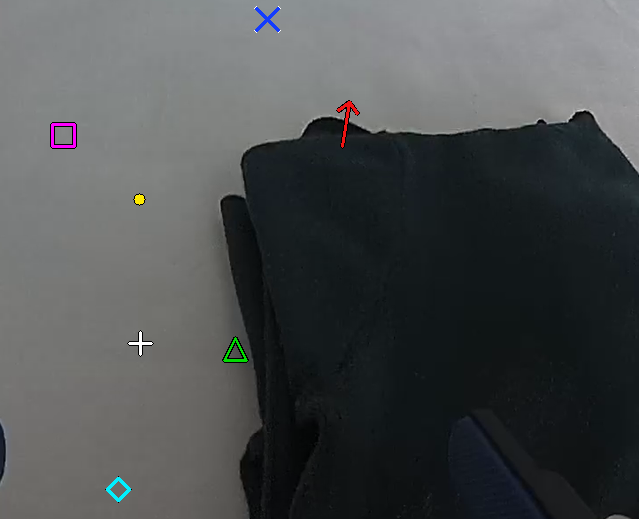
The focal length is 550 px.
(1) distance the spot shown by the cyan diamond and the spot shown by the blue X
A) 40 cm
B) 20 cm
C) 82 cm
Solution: A) 40 cm
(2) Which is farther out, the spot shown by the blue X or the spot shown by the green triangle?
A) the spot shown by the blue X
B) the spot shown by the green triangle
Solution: A) the spot shown by the blue X
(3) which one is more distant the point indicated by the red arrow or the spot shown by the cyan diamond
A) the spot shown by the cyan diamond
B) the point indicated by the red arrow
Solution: B) the point indicated by the red arrow
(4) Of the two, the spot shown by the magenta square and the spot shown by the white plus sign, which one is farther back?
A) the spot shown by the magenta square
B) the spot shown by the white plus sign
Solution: A) the spot shown by the magenta square
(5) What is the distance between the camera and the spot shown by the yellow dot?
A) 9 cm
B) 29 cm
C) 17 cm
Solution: B) 29 cm
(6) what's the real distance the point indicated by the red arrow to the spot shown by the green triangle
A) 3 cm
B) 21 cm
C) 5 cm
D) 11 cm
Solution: B) 21 cm
